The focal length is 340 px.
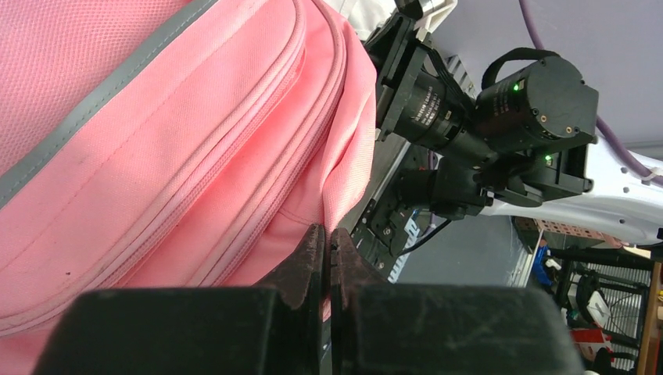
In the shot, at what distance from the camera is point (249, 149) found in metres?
0.166

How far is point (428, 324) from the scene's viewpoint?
32 mm

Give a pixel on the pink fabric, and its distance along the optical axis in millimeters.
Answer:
(195, 141), 157 millimeters

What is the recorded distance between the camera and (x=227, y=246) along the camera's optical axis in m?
0.157

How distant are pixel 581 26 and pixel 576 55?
2.05 inches

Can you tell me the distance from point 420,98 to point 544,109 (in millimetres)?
85

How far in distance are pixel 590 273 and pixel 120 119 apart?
328.4 cm

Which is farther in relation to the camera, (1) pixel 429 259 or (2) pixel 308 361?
(1) pixel 429 259

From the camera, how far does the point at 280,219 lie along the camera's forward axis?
16.6 cm

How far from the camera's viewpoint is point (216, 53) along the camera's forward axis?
0.533ft

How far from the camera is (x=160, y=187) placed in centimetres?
15.3

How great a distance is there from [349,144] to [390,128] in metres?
0.104

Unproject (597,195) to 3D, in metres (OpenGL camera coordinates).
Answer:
(0.237, -0.005, -0.297)

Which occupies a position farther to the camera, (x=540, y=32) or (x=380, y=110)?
(x=540, y=32)

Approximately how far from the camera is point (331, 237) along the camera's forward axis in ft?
0.406

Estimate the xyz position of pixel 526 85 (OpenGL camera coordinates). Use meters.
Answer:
(0.125, 0.067, -0.215)

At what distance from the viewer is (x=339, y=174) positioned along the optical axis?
153 mm

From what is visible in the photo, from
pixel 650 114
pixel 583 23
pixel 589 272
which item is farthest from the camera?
pixel 589 272
